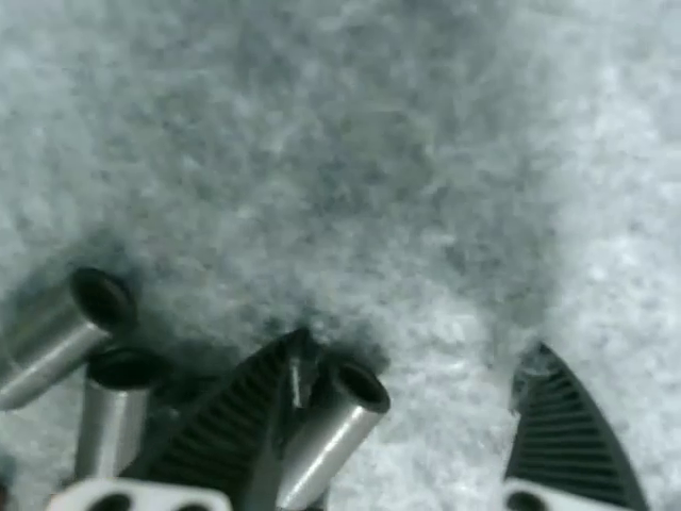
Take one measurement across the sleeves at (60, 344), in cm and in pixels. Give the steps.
Real size ≈ 1.7 cm
Edges: (29, 305), (78, 367)
Apparent size = sqrt((78 - 29)^2 + (367 - 305)^2) = 79 px
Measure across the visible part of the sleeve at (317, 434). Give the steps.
Real size ≈ 1.5 cm
Edges: (293, 423), (353, 451)
Apparent size = sqrt((353 - 293)^2 + (451 - 423)^2) = 66 px
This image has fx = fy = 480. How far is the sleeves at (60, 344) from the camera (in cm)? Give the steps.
Depth = focal length * real size / apparent size = 480 * 1.7 / 79 = 10.3 cm
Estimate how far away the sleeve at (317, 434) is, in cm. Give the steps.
Depth = focal length * real size / apparent size = 480 * 1.5 / 66 = 10.9 cm
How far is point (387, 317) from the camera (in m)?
0.110
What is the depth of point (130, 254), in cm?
10.3
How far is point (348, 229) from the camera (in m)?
0.103
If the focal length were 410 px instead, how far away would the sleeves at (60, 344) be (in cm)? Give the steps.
Depth = focal length * real size / apparent size = 410 * 1.7 / 79 = 8.8 cm
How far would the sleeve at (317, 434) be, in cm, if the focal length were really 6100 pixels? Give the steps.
Depth = focal length * real size / apparent size = 6100 * 1.5 / 66 = 138.6 cm
